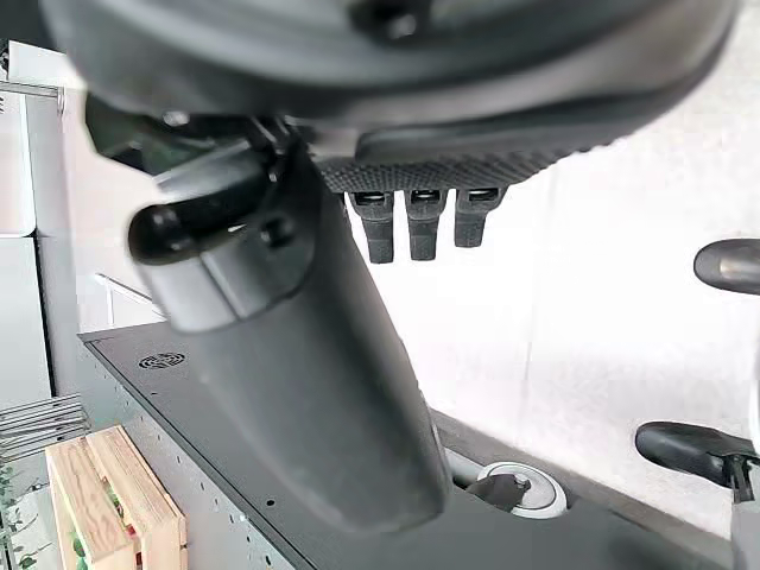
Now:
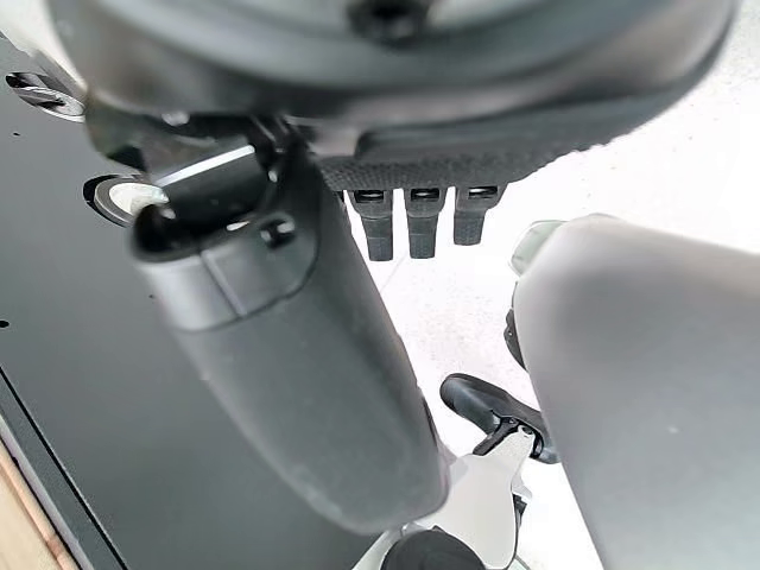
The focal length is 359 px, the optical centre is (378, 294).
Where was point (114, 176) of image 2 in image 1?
hidden
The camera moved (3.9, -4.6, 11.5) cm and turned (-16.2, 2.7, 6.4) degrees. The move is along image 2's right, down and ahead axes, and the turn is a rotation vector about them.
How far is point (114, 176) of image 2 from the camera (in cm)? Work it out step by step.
Match in image 1: hidden, so can't triangulate
Estimated depth: about 72.5 cm
